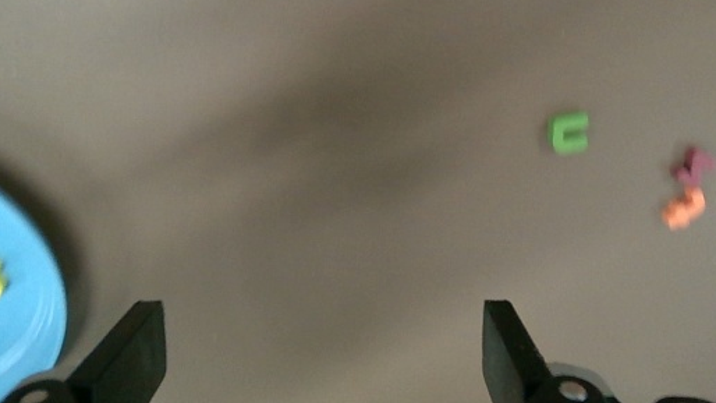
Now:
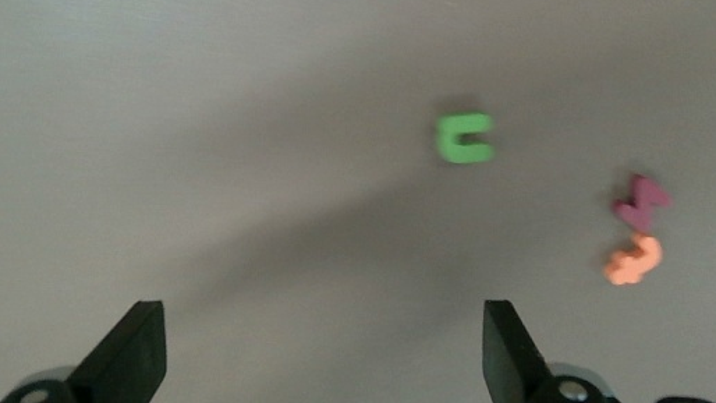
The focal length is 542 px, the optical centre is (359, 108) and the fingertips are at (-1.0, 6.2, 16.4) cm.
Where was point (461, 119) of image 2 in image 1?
[568, 119]
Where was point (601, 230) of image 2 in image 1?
[662, 190]
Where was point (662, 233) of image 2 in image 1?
[708, 189]
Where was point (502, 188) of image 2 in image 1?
[592, 167]
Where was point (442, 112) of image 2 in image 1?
[552, 114]
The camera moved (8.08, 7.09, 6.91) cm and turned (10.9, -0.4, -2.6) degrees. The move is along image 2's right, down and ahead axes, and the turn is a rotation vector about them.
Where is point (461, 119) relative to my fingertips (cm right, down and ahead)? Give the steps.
Match in image 1: (568, 119)
Lens distortion: small
Corrected for the turn = (568, 119) rotated by (-10.9, 0.4, 2.6) degrees = (574, 234)
Parallax in y = 234 - 119 = 115 px
Pixels from centre = 234 - 108 = 126 px
Depth = (focal length * move down - pixels from centre * move ahead) / parallax = (542 * 7.09 - 126 * 6.91) / 115 = (3842.78 - 870.66) / 115 = 2972.12 / 115 = 25.8 cm
Right of the camera = (x - centre x) * depth / focal length = (461 - 359) * 25.8 / 542 = 4.9 cm
Down from the camera = (y - centre y) * depth / focal length = (119 - 108) * 25.8 / 542 = 0.5 cm
From the fingertips = (right, down, depth) - fingertips = (4.9, 0.5, 25.8) - (-1.0, 6.2, 16.4) = (5.9, -5.7, 9.4) cm
Would the fingertips close on that exact spot? no
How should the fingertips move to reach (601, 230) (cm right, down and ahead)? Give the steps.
Match in image 1: (662, 190)
Lens distortion: small
Corrected for the turn = (662, 190) rotated by (-10.9, 0.4, 2.6) degrees = (676, 315)
Parallax in y = 315 - 230 = 85 px
Pixels from centre = 315 - 108 = 207 px
Depth = (focal length * move down - pixels from centre * move ahead) / parallax = (542 * 7.09 - 207 * 6.91) / 85 = (3842.78 - 1430.37) / 85 = 2412.41 / 85 = 28.4 cm
Right of the camera: about 12.8 cm
Down from the camera: about 6.5 cm
From the fingertips = (right, down, depth) - fingertips = (12.8, 6.5, 28.4) - (-1.0, 6.2, 16.4) = (13.8, 0.3, 12.0) cm
Would the fingertips close on that exact spot? no
